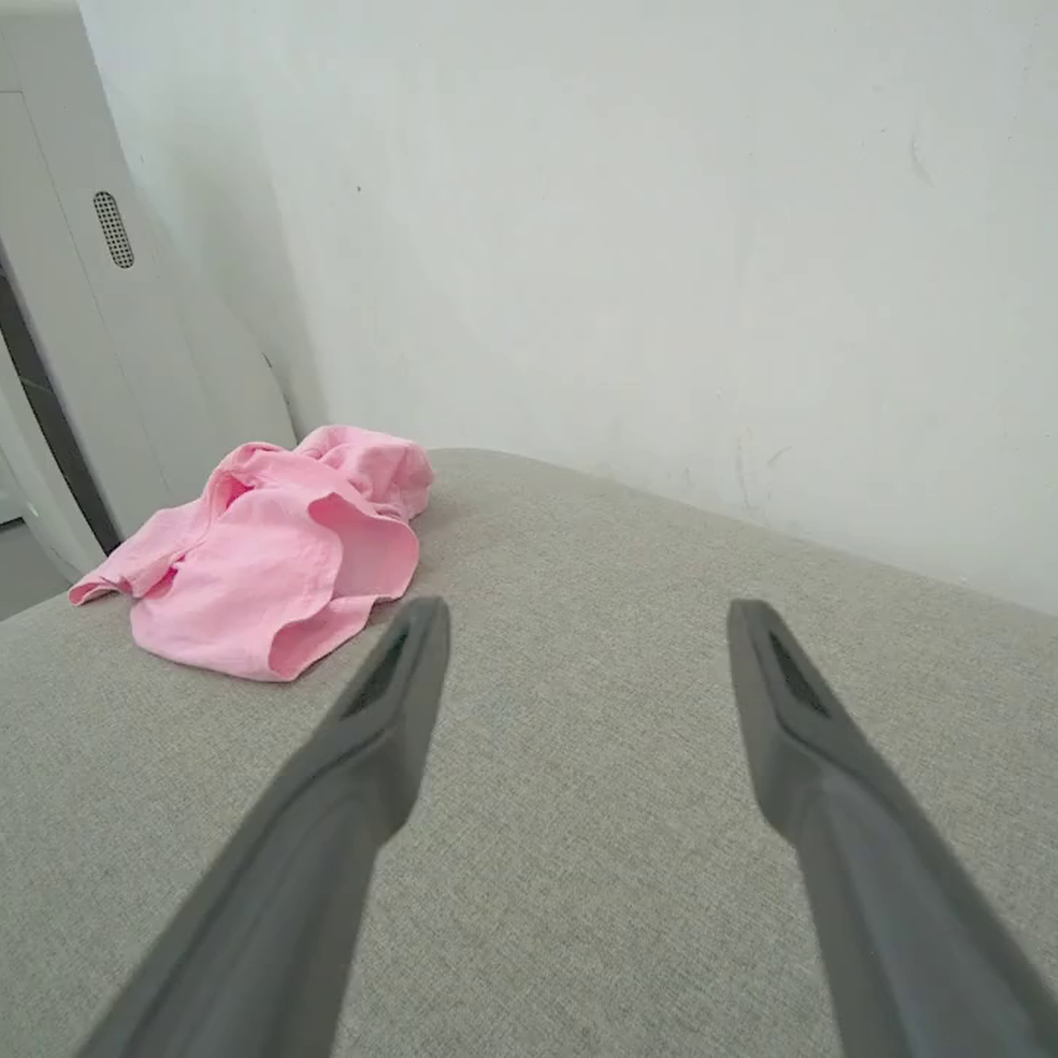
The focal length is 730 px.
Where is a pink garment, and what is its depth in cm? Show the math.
Location: (260, 567)
Opposite edges: (154, 653), (417, 445)
Apparent span = √((417 - 154)² + (653 - 445)²) = 335 px
Real span ≈ 19.4 cm
Distance = focal length · real span / apparent span = 730 · 19.4 / 335 = 42.3 cm
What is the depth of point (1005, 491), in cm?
51.3
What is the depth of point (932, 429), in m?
0.531
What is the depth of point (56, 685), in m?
0.383
